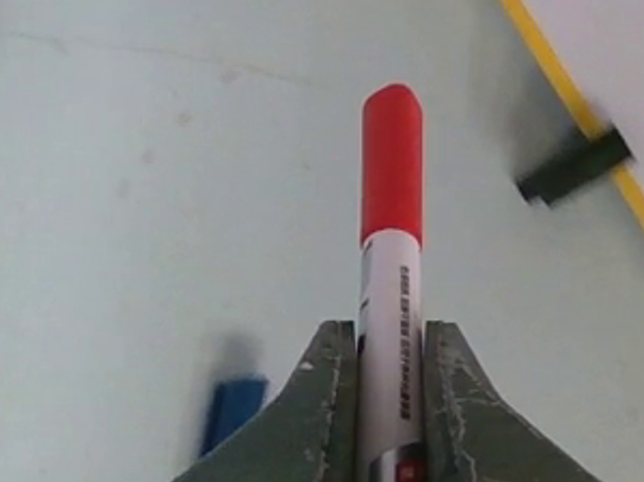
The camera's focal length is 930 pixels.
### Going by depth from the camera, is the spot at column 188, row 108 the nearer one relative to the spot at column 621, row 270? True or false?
true

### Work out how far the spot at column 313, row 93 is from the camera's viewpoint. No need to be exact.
Somewhere near 286 mm.

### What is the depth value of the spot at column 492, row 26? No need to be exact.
308 mm, roughly.

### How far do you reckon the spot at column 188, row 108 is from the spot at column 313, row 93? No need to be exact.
About 39 mm apart.

